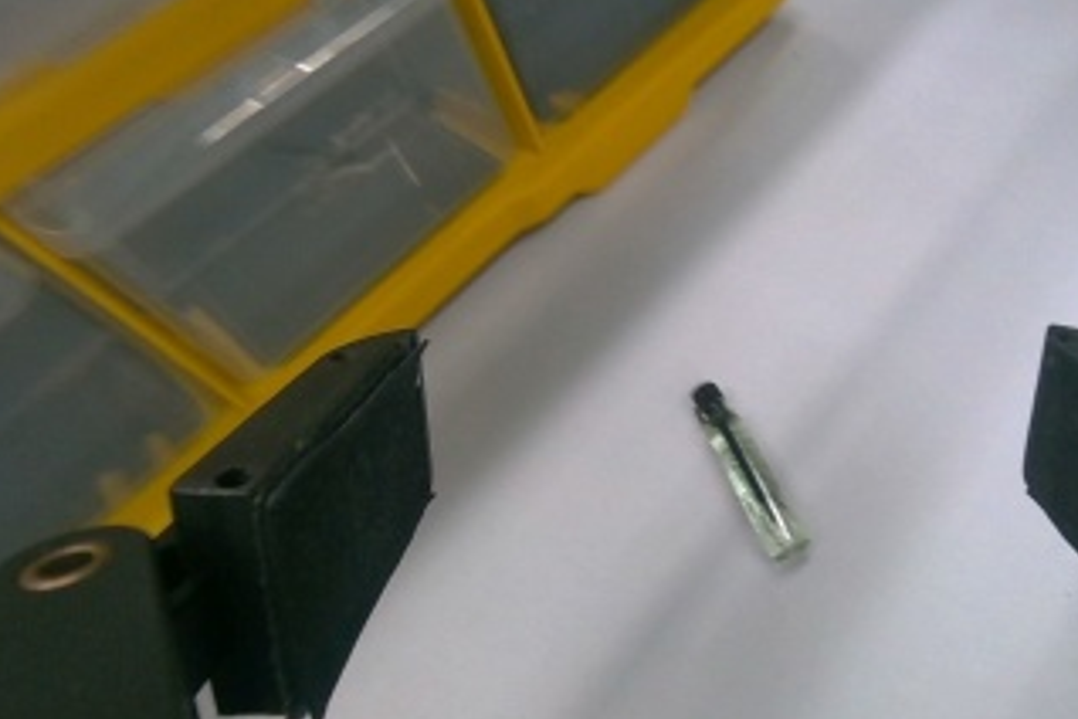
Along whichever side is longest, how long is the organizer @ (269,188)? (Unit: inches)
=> 4.3 in
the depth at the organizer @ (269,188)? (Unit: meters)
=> 0.194 m
